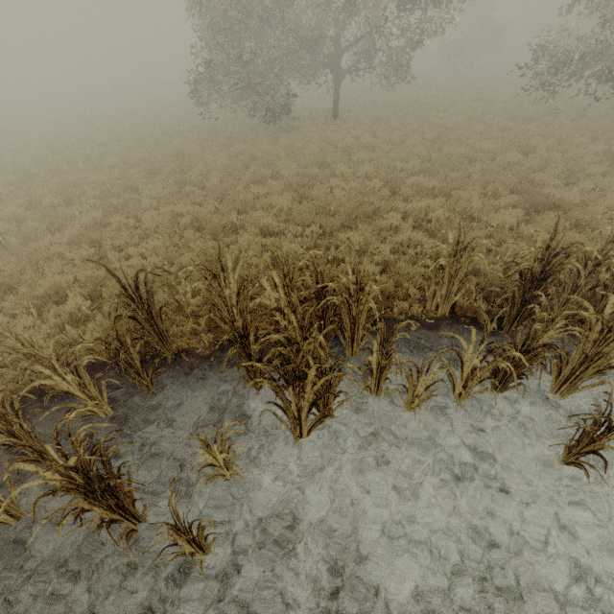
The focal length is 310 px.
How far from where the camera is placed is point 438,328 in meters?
5.41

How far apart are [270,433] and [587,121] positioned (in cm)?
1934

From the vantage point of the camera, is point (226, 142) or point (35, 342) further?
point (226, 142)

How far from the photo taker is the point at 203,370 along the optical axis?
5.07 m

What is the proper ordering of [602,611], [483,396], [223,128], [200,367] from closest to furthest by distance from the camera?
[602,611], [483,396], [200,367], [223,128]

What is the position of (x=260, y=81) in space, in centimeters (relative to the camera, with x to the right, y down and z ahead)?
(-247, -1199, 1630)

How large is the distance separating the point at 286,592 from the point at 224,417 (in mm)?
2105

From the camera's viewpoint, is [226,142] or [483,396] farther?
[226,142]

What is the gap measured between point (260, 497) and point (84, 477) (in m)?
1.86

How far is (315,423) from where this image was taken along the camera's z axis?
379cm

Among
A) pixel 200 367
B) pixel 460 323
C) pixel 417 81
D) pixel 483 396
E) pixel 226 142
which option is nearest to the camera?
pixel 483 396

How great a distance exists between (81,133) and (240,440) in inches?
1123

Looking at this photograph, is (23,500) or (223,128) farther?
(223,128)

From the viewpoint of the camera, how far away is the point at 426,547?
10.6 ft

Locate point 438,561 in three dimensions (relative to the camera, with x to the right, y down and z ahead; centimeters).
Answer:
(135, 260, 314)

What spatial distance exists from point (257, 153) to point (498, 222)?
10353 millimetres

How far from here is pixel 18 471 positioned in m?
3.50

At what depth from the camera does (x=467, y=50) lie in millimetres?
34875

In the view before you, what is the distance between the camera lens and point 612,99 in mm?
17594

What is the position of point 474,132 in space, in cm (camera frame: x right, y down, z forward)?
(783, -815, 1437)

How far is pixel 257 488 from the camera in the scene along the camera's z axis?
372 centimetres

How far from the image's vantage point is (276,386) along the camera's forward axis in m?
3.20
